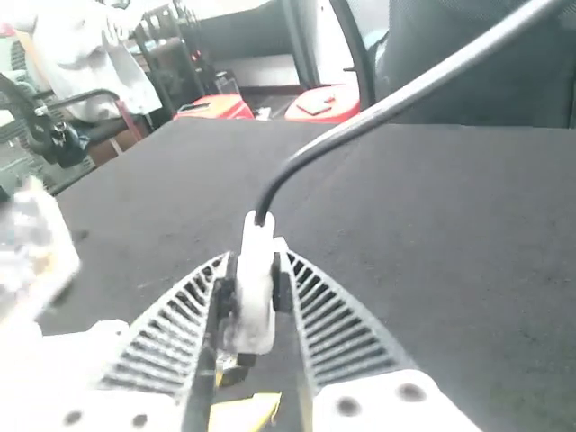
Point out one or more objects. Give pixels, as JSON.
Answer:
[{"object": "white cloth", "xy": [85, 54]}]

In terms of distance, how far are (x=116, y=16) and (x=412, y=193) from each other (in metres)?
1.446

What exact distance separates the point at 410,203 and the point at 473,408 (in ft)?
0.632

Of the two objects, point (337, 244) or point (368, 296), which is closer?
point (368, 296)

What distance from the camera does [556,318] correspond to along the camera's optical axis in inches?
9.47

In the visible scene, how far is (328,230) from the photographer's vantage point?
0.381 meters

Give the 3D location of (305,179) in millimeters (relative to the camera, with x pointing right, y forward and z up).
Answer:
(26, 476, 36)

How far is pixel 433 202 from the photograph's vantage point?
365 millimetres

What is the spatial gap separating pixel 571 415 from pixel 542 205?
0.171 m

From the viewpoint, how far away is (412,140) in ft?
1.532

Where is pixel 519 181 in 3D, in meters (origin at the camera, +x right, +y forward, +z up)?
(0.202, 0.350, 0.024)

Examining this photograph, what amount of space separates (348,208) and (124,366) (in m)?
0.331

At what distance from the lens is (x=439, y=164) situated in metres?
0.410

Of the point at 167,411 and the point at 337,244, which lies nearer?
the point at 167,411

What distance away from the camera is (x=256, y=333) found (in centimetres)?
12.1

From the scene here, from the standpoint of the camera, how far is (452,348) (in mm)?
247

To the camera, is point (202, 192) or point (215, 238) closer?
point (215, 238)

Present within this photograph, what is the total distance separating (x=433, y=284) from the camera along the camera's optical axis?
0.290 metres
